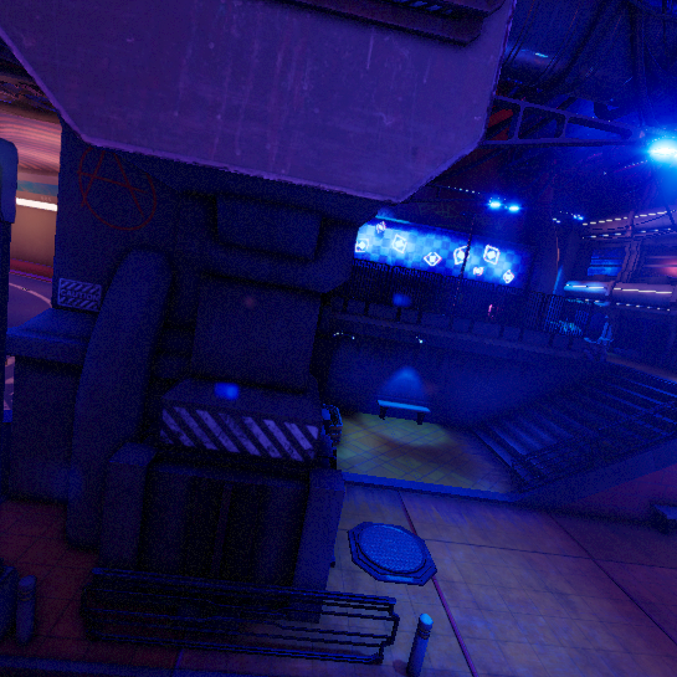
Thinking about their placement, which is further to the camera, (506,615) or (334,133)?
(506,615)

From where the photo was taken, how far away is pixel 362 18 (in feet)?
11.6

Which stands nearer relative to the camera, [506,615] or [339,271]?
[339,271]

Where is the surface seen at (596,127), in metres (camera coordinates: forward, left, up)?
(5.00, -3.17, 2.60)

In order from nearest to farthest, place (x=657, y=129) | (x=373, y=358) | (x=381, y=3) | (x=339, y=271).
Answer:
(x=381, y=3) < (x=657, y=129) < (x=339, y=271) < (x=373, y=358)

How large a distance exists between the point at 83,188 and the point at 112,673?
29.0 feet

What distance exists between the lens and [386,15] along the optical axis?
3.52 meters

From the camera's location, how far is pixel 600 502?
44.2 ft

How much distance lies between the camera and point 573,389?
19747mm

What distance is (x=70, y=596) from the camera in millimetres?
6857

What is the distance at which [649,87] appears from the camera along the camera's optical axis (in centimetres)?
704

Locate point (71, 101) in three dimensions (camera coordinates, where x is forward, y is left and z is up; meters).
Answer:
(3.66, 2.51, 2.23)

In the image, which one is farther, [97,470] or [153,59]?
[97,470]

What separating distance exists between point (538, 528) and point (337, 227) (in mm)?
10999

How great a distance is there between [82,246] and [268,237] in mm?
4952

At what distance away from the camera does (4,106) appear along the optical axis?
17.0 m

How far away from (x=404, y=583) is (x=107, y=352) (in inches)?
312

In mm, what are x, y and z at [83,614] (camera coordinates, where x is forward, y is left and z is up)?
(6141, 4021, -4351)

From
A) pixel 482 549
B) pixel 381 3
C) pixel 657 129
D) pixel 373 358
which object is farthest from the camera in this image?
pixel 373 358

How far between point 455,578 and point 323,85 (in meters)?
10.0

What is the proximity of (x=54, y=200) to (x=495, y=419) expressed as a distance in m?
50.5

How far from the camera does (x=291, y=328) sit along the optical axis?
721 centimetres

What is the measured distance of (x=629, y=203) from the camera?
2866cm
